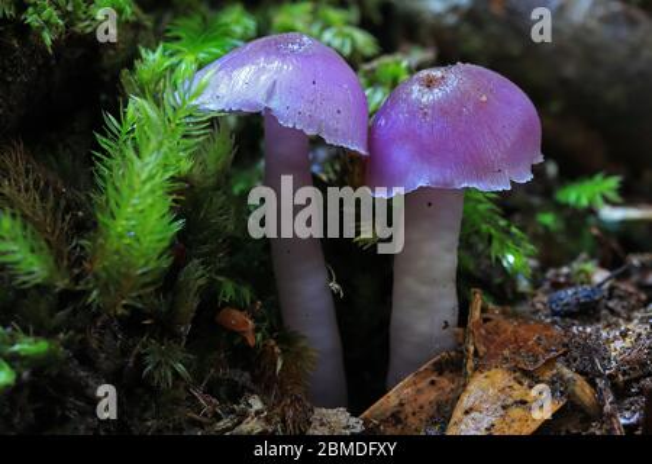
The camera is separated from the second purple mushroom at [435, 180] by 160 millimeters.
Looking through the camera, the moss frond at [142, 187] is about 150 millimeters away.
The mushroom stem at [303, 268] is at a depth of 181 millimeters.
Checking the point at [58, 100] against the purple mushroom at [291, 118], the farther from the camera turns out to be the point at [58, 100].
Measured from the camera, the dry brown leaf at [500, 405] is 162 millimeters away.
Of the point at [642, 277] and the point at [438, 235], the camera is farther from the point at [642, 277].
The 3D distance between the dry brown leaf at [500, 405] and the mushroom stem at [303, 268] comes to 42 millimeters.
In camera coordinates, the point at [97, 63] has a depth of 185 millimeters.
